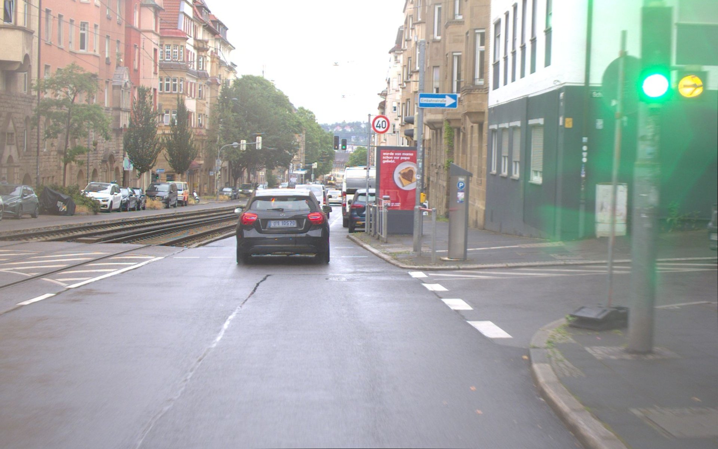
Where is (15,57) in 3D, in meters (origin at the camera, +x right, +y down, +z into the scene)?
(-17.57, -8.31, 65.98)

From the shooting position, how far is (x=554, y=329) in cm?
1318

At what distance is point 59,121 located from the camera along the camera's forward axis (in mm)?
77493

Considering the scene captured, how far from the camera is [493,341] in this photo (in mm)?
12933

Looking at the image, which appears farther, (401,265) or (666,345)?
(401,265)

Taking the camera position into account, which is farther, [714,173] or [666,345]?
[714,173]

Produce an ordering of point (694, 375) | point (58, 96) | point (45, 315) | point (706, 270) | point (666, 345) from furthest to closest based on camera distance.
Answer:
point (58, 96) → point (706, 270) → point (45, 315) → point (666, 345) → point (694, 375)

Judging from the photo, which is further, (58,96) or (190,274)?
(58,96)

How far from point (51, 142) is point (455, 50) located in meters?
24.6

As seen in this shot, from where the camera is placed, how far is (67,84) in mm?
66858

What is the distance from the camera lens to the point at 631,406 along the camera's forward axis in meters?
8.70

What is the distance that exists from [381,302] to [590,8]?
11955 mm

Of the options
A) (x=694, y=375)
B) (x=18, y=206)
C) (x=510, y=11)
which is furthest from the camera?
(x=18, y=206)

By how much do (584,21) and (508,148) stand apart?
48.3ft

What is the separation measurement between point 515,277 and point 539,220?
1188 cm

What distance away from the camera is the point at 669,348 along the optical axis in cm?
1174

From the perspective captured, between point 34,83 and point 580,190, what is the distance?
49.9 m

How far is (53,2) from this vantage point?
74381mm

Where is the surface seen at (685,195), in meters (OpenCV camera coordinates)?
(6.85, -0.50, 26.66)

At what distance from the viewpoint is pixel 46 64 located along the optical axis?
240 feet

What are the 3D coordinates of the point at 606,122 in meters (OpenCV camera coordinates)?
(5.19, -2.01, 26.60)

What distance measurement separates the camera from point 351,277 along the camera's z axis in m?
20.6

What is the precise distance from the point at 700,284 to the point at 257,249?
8.52 meters
